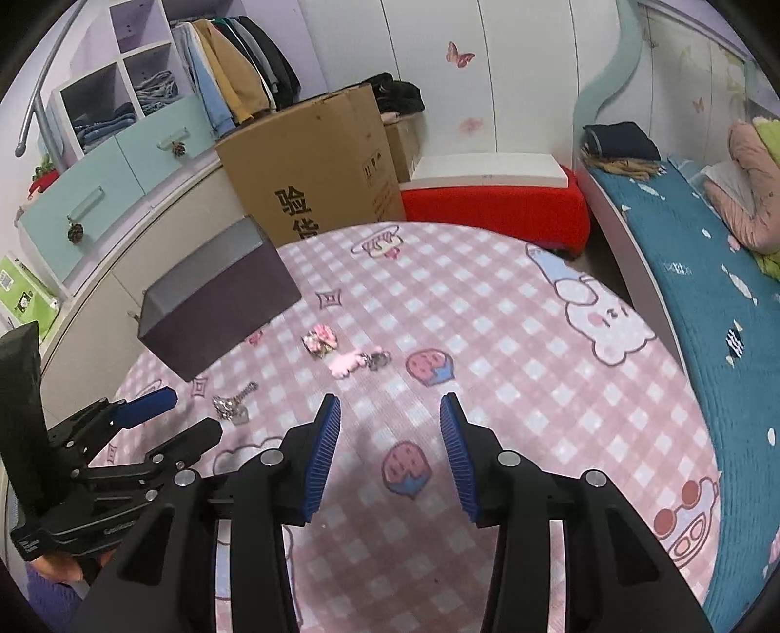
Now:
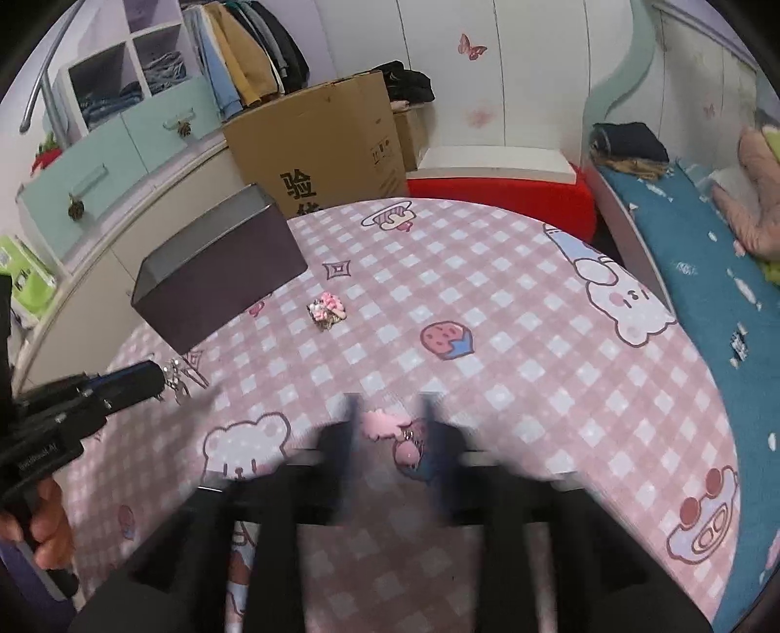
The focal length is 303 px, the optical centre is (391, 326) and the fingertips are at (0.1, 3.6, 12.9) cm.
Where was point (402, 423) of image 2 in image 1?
[389, 445]
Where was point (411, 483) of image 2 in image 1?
[397, 498]
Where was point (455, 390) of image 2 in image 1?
[436, 414]
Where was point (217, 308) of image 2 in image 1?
[219, 338]
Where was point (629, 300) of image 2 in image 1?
[607, 318]
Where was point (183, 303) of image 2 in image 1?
[186, 332]
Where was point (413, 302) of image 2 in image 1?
[399, 330]
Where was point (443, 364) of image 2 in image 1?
[426, 390]
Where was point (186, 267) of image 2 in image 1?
[189, 300]
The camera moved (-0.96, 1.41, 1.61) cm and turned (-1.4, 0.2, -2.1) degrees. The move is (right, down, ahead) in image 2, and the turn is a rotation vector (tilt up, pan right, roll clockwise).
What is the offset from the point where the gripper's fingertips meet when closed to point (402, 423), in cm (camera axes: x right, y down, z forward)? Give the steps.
In image 1: (389, 445)
Lens distortion: small
Without the rotation = (389, 445) rotated by (1.4, -0.2, 2.1) degrees = (384, 436)
Disparity in x = 384 - 402 = -18 px
Pixels from centre = 384 - 391 = -7 px
Depth = (focal length · move right - pixels from centre · move ahead) / disparity = (303 · (-0.96) - (-7) · 1.61) / (-18) = (-290.88 - (-11.27)) / (-18) = -279.61 / (-18) = 15.5 cm
Right of the camera ≈ 0.6 cm
Down from the camera ≈ 5.2 cm
From the fingertips = (right, down, depth) - fingertips = (0.6, 5.2, 15.5) - (0.1, 3.6, 12.9) = (0.5, 1.6, 2.6) cm
Between the fingers? no
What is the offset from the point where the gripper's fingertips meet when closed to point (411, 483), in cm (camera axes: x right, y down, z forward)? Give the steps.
In image 1: (397, 498)
Lens distortion: too large to triangulate
Estimated depth ≈ 12.8 cm
Right of the camera ≈ 0.9 cm
Down from the camera ≈ 7.4 cm
From the fingertips = (right, down, depth) - fingertips = (0.9, 7.4, 12.8) - (0.1, 3.6, 12.9) = (0.8, 3.8, -0.1) cm
Between the fingers? no
